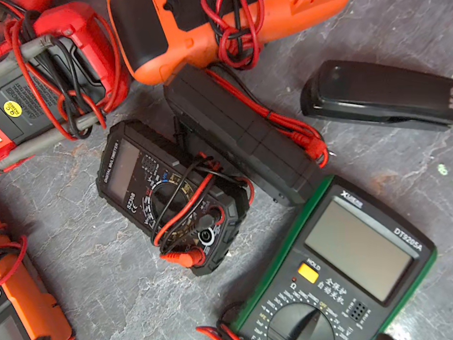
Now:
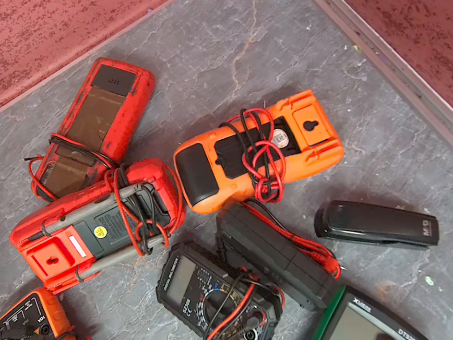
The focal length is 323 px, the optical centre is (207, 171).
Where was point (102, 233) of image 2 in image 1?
[16, 110]
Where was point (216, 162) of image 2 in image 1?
[165, 7]
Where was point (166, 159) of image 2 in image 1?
[109, 14]
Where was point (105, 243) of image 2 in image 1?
[23, 123]
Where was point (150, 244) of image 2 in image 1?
[80, 125]
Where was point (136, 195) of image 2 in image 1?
[49, 55]
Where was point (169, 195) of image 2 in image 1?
[99, 56]
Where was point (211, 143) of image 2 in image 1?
out of view
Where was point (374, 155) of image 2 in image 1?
[392, 1]
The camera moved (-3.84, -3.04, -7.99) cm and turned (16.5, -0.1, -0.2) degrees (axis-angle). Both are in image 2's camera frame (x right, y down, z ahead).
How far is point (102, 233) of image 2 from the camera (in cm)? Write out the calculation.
Same point in image 1: (16, 110)
Lens distortion: small, but non-square pixels can throw off triangulation
Depth by eye ≈ 32.7 cm
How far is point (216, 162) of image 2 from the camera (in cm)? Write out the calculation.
Same point in image 1: (165, 7)
Lens distortion: small, but non-square pixels can throw off triangulation
Depth by eye ≈ 32.8 cm
